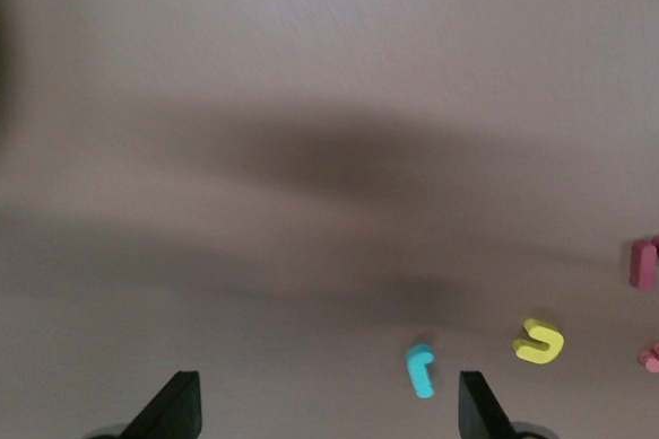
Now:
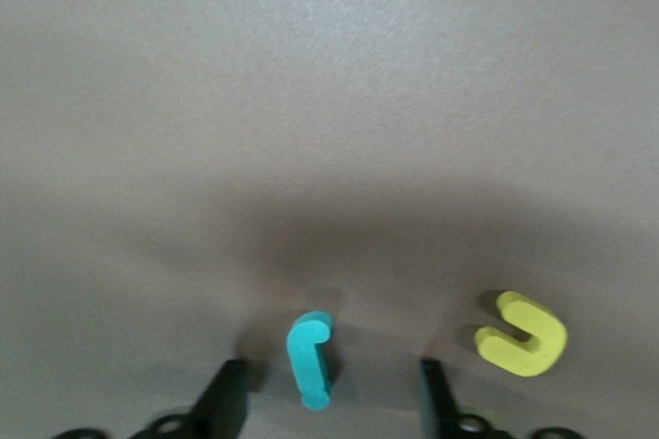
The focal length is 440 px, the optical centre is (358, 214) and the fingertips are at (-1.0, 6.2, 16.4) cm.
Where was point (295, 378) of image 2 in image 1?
[412, 381]
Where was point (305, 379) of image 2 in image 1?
[419, 382]
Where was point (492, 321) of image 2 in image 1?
[521, 335]
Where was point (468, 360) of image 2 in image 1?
[508, 358]
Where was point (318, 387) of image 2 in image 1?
[426, 385]
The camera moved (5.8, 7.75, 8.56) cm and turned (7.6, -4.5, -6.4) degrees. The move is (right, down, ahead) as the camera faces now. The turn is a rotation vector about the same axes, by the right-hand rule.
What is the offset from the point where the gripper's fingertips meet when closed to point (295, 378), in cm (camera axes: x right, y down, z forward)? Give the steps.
Match in image 1: (412, 381)
Lens distortion: small
Corrected for the turn = (412, 381) rotated by (-7.6, 4.5, 6.4) degrees = (428, 462)
Disparity in x = 428 - 295 = 133 px
Pixels from centre = 428 - 358 = 70 px
Depth = (focal length * move right - pixels from centre * move ahead) / disparity = (440 * 5.8 - 70 * 8.56) / 133 = (2552 - 599.2) / 133 = 1952.8 / 133 = 14.7 cm
Right of the camera = (x - centre x) * depth / focal length = (295 - 358) * 14.7 / 440 = -2.1 cm
Down from the camera = (y - centre y) * depth / focal length = (378 - 214) * 14.7 / 440 = 5.5 cm
Offset = (right, down, depth) - fingertips = (-2.1, 5.5, 14.7) - (-1.0, 6.2, 16.4) = (-1.1, -0.7, -1.7) cm
Would closing now pinch that exact spot? yes
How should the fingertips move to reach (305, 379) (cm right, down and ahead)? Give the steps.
Match in image 1: (419, 382)
Lens distortion: small
Corrected for the turn = (419, 382) rotated by (-7.6, 4.5, 6.4) degrees = (436, 464)
Disparity in x = 436 - 305 = 131 px
Pixels from centre = 436 - 358 = 78 px
Depth = (focal length * move right - pixels from centre * move ahead) / disparity = (440 * 5.8 - 78 * 8.56) / 131 = (2552 - 667.68) / 131 = 1884.32 / 131 = 14.4 cm
Right of the camera = (x - centre x) * depth / focal length = (305 - 358) * 14.4 / 440 = -1.7 cm
Down from the camera = (y - centre y) * depth / focal length = (379 - 214) * 14.4 / 440 = 5.4 cm
Offset = (right, down, depth) - fingertips = (-1.7, 5.4, 14.4) - (-1.0, 6.2, 16.4) = (-0.7, -0.8, -2.0) cm
Would closing now pinch that exact spot? yes
